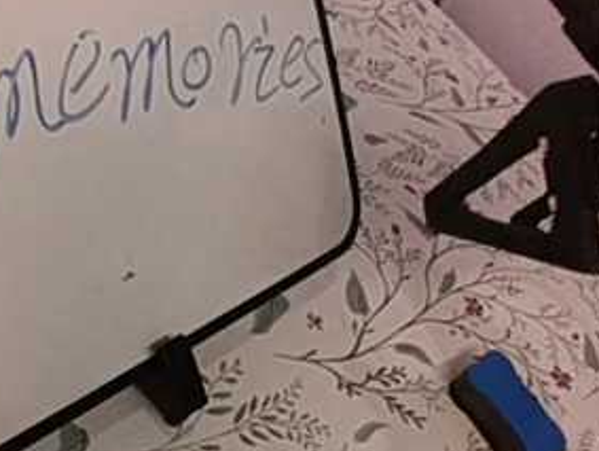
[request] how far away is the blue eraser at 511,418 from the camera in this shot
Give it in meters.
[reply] From the lens, the blue eraser at 511,418 is about 0.363 m away.
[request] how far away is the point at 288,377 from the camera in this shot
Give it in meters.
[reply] From the lens, the point at 288,377 is about 0.336 m away.
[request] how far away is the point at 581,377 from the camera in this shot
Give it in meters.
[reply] From the lens, the point at 581,377 is about 0.449 m away.
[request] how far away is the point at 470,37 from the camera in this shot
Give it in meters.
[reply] From the lens, the point at 470,37 is about 0.833 m away.
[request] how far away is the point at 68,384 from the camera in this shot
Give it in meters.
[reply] From the lens, the point at 68,384 is about 0.243 m away.
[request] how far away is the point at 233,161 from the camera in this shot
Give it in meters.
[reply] From the lens, the point at 233,161 is about 0.306 m away.
